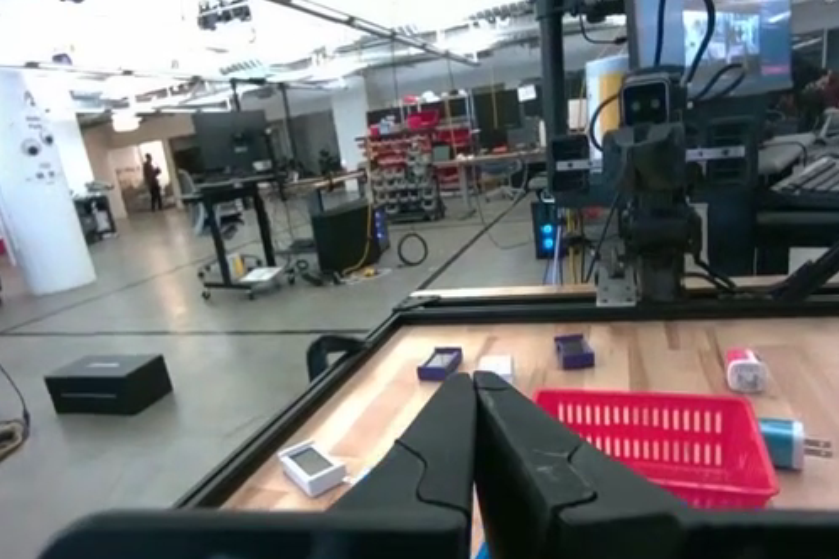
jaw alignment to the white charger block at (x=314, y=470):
left: 10.1 centimetres, then down: 23.3 centimetres
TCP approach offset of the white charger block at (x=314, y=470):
27.8 centimetres
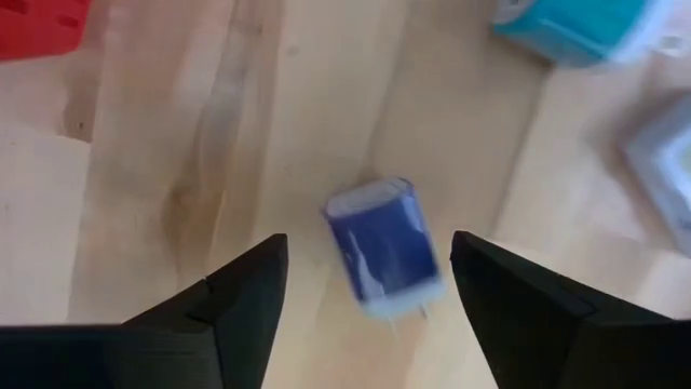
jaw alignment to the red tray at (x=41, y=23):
left: 9.4 centimetres, then up: 6.5 centimetres
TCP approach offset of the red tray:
1.1 centimetres
